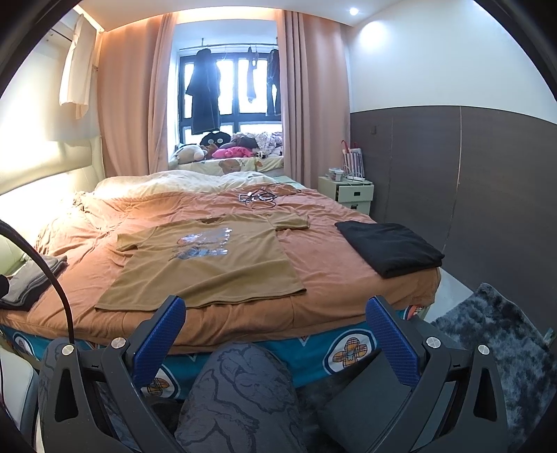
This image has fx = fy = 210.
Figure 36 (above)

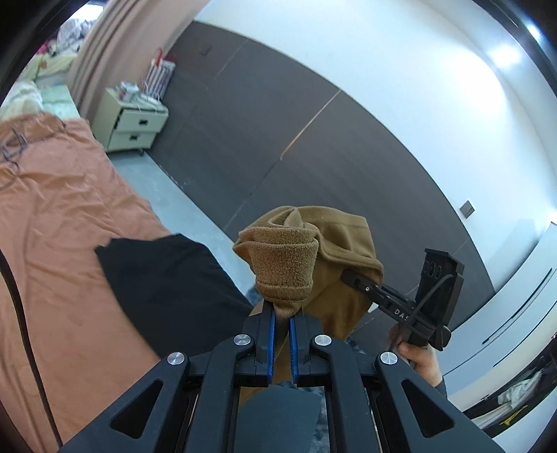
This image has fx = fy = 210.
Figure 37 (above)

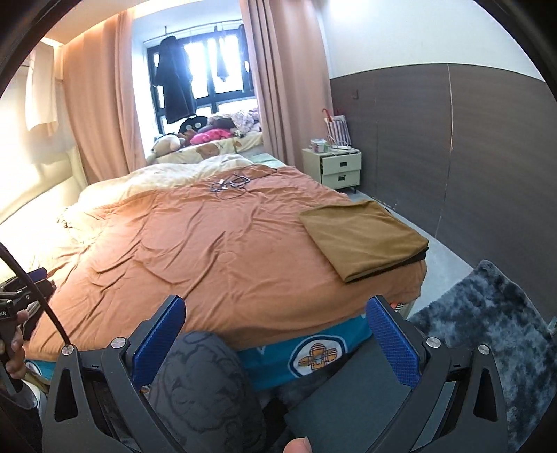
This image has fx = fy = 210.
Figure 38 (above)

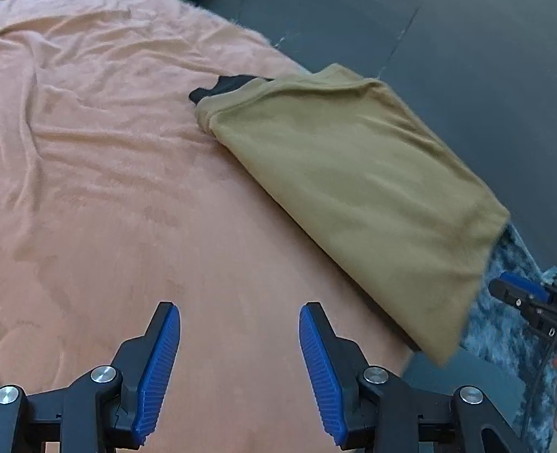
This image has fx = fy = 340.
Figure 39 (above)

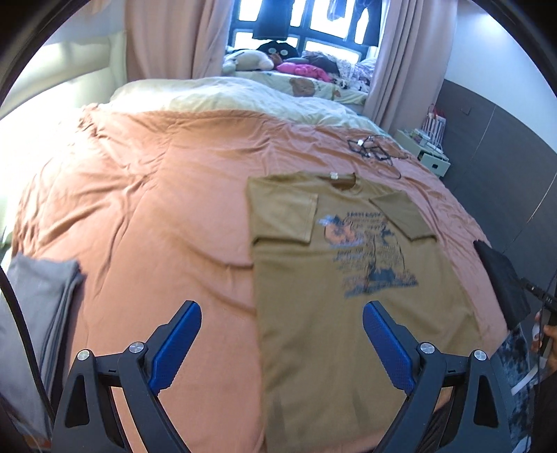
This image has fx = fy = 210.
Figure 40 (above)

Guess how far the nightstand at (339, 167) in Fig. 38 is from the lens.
2.041 meters
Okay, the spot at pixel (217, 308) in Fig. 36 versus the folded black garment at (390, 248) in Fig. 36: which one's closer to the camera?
The spot at pixel (217, 308) in Fig. 36
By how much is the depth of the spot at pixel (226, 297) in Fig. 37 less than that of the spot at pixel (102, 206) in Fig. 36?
0.525 meters
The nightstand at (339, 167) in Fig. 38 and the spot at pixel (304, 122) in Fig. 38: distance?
0.641 meters
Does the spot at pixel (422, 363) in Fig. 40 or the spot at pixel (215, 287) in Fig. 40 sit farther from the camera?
The spot at pixel (215, 287) in Fig. 40
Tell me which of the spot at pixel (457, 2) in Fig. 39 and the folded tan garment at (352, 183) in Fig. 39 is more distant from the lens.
The spot at pixel (457, 2) in Fig. 39
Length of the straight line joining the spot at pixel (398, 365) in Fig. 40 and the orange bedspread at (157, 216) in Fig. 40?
0.487 meters
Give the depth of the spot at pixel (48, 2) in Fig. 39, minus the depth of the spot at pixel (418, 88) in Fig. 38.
-0.667 meters
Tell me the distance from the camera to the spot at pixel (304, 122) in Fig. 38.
2.156 meters
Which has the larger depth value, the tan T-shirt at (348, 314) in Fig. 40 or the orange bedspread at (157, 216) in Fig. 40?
The orange bedspread
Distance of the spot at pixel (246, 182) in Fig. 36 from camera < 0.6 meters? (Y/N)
N
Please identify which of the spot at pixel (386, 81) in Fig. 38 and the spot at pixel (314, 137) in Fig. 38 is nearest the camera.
The spot at pixel (386, 81) in Fig. 38
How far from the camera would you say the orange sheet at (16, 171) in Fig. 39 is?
0.234 meters
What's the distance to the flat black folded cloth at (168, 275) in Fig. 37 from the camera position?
0.395 meters
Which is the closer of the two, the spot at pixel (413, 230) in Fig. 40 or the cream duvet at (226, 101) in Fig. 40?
The spot at pixel (413, 230) in Fig. 40
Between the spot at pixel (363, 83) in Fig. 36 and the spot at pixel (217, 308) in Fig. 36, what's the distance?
2.441 meters
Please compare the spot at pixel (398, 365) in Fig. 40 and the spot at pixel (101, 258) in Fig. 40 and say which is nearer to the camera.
The spot at pixel (398, 365) in Fig. 40
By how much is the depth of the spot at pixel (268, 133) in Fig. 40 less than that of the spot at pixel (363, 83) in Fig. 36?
1.027 meters
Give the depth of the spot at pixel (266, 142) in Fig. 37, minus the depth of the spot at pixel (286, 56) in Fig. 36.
-0.443 meters
